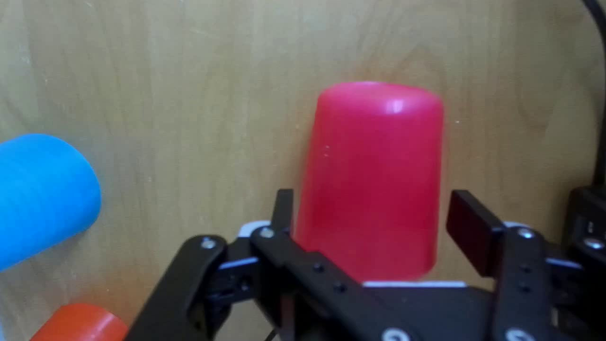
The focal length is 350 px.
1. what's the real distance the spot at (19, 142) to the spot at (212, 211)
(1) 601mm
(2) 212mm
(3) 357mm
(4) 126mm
4
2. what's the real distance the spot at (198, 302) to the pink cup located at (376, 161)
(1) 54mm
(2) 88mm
2
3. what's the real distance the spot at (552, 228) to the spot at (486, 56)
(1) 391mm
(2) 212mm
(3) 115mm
3
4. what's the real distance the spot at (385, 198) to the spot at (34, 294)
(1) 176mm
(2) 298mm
2
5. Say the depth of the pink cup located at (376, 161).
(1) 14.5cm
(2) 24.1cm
1
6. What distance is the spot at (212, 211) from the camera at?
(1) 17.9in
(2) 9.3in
2
